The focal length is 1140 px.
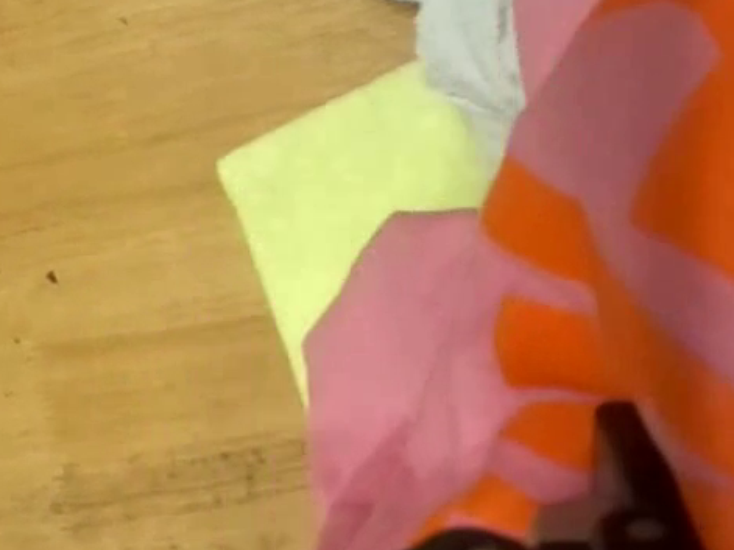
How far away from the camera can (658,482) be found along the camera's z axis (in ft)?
0.449

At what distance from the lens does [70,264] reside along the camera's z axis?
1.398 ft

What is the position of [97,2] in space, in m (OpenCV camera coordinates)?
(-0.094, -0.096, 0.418)

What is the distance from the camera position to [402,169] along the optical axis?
377 millimetres

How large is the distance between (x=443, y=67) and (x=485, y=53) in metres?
0.022

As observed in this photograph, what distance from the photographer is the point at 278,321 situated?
39.8cm

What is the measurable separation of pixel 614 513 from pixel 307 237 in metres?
0.271

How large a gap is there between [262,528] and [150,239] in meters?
0.111

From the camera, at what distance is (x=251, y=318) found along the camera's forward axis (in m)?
0.405

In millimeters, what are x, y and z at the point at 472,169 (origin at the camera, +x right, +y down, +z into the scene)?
(34, -34, 368)

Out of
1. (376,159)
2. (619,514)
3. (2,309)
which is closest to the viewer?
(619,514)

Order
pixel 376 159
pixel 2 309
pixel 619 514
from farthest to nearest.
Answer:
pixel 2 309
pixel 376 159
pixel 619 514

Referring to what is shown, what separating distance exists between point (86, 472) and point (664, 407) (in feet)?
1.073

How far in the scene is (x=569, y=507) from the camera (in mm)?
143

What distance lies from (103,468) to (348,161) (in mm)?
148

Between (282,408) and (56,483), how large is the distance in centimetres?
9.5

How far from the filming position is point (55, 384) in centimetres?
43.0

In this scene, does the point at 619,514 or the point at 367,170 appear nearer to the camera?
the point at 619,514

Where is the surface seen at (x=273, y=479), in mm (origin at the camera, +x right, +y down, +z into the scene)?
(-33, 73, 406)

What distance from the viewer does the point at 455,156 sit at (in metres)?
0.370

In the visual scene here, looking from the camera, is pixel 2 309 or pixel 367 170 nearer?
pixel 367 170

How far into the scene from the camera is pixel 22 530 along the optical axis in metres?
0.437
